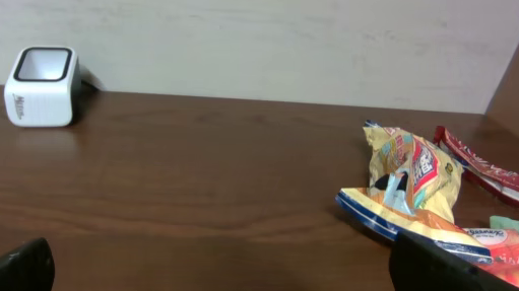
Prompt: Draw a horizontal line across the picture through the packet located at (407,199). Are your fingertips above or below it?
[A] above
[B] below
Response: [B]

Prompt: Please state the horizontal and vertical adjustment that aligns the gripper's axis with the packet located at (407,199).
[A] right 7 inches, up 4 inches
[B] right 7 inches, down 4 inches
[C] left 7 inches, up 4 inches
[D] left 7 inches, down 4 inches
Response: [B]

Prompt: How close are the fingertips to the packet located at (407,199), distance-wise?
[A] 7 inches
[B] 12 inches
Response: [B]

